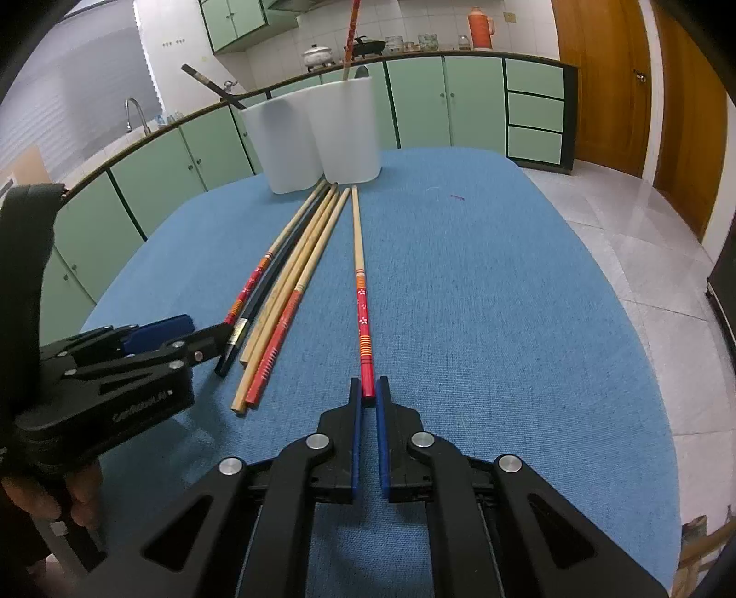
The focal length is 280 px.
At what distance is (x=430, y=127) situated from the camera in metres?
1.498

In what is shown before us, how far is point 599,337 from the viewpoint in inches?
4.53

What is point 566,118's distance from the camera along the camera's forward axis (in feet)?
3.499

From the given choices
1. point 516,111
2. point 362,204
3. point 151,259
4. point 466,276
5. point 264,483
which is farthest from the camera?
point 516,111

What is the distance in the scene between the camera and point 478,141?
145.6 centimetres

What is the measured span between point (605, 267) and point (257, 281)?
1165 mm

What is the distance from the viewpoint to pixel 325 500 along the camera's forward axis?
63 mm

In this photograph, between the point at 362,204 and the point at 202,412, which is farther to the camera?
the point at 362,204

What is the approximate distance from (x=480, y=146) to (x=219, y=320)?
187.3 centimetres

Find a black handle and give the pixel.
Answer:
[212,85]

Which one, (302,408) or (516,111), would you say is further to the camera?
(516,111)

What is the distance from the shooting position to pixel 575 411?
95mm

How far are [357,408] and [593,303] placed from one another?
149mm

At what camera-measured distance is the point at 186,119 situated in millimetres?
1058

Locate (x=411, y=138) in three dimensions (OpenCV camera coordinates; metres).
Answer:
(0.289, -1.162, 1.606)

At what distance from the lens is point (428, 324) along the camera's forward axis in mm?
144

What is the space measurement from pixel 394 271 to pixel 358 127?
0.177 m

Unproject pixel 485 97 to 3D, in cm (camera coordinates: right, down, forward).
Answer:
(69.8, -127.9, 120.5)
